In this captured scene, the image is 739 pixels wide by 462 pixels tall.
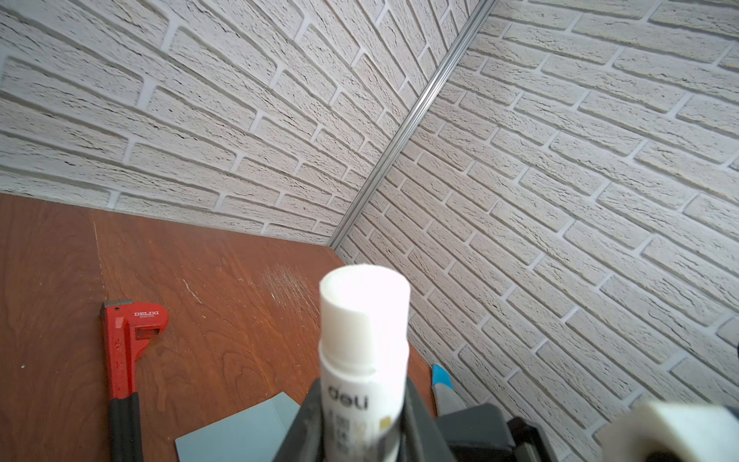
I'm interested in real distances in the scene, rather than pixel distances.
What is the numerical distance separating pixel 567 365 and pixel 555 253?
0.228m

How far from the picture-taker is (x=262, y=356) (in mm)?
395

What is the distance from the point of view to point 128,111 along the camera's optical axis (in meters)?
0.411

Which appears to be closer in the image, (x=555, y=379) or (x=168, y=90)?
(x=168, y=90)

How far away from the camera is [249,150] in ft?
1.883

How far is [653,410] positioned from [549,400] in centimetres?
66.5

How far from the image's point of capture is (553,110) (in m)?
0.623

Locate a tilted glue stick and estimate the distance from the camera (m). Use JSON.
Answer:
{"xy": [364, 339], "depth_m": 0.062}

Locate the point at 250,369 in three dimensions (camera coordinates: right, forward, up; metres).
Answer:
(-0.158, 0.366, -0.168)

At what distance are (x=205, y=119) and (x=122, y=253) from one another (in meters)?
0.257

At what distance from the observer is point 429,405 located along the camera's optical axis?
1.782 ft

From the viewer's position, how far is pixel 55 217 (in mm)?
368

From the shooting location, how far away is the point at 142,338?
12.12 inches

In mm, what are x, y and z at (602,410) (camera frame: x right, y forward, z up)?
(493, 531, -323)

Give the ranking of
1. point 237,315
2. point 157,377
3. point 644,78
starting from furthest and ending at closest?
1. point 644,78
2. point 237,315
3. point 157,377

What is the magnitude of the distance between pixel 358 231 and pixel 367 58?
0.480 meters

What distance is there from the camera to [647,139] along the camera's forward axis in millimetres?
526

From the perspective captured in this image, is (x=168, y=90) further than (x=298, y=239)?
No
